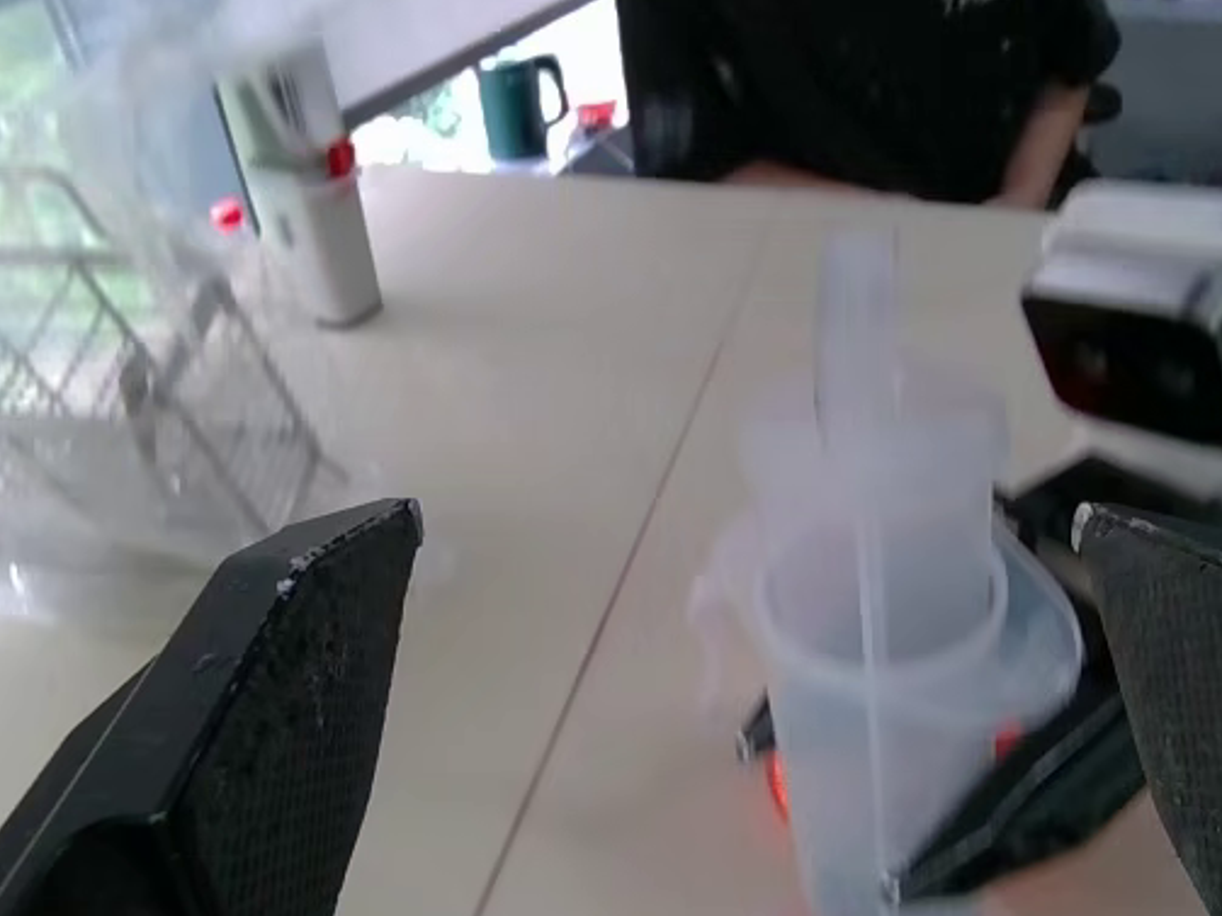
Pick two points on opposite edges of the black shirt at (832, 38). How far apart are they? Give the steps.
Actual size ≈ 48.3 cm
Edges: (623, 38), (1116, 38)
Apparent size = 1116 - 623 = 493 px
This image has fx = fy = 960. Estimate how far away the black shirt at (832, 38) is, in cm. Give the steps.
Distance = focal length · actual size / apparent size = 960 · 48.3 / 493 = 94.1 cm
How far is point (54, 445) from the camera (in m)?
0.32
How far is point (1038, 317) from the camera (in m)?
0.19
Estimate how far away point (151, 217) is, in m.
0.34
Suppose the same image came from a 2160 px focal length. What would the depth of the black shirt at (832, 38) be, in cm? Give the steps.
Distance = focal length · actual size / apparent size = 2160 · 48.3 / 493 = 211.6 cm
